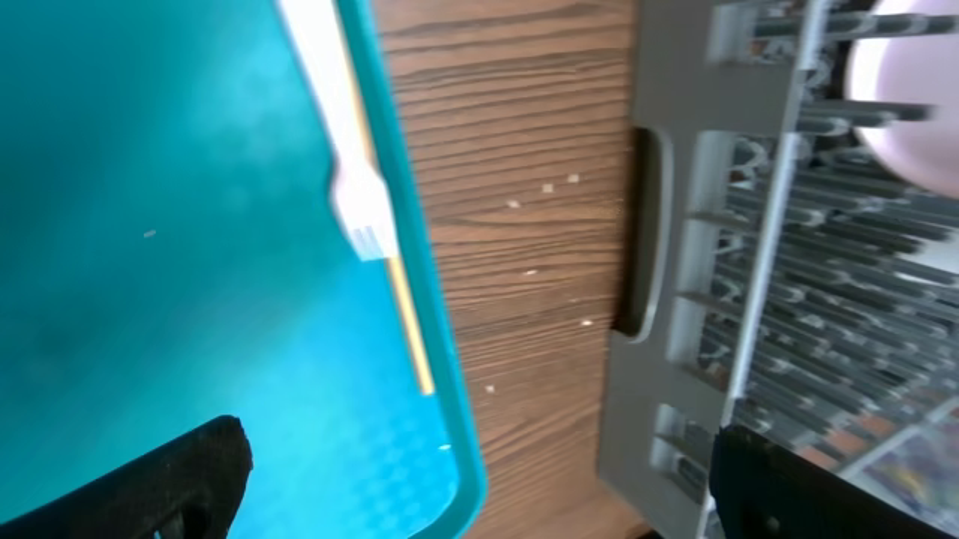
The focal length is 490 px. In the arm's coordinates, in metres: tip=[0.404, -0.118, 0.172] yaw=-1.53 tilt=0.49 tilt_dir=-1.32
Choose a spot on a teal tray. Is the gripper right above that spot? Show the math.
Teal tray: pixel (198, 307)
Spot straight below the gripper: (314, 226)
Gap right in the picture: about -0.056 m
Gap up in the picture: about -0.033 m
Picture right, in the arm's axes = (cos(yaw), sin(yaw)) = (cos(-1.53), sin(-1.53)) = (0.041, -0.999)
Picture up, in the arm's axes = (-sin(yaw), cos(yaw)) = (0.999, 0.041)
Move = gap right * picture right + gap up * picture up = -0.056 * (0.041, -0.999) + (-0.033) * (0.999, 0.041) = (-0.035, 0.055) m
Target = tip + move = (0.404, -0.118) + (-0.035, 0.055) = (0.369, -0.063) m
Length of the move = sqrt((-0.035)^2 + 0.055^2) = 0.065 m
Lined up (within 0.02 m)? 0.065 >= 0.02, so no
